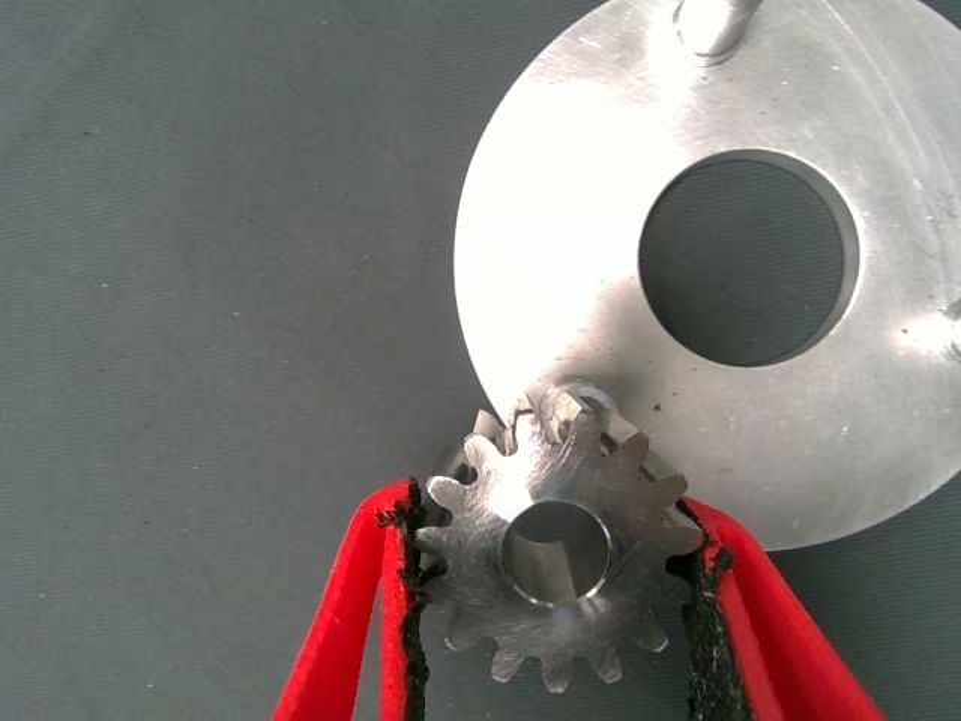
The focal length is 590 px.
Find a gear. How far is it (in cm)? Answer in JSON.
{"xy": [559, 541], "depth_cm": 8.2}
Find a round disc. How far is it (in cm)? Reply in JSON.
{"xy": [816, 443], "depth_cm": 13.4}
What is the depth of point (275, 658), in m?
0.151
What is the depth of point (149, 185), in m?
0.150
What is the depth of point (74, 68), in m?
0.151
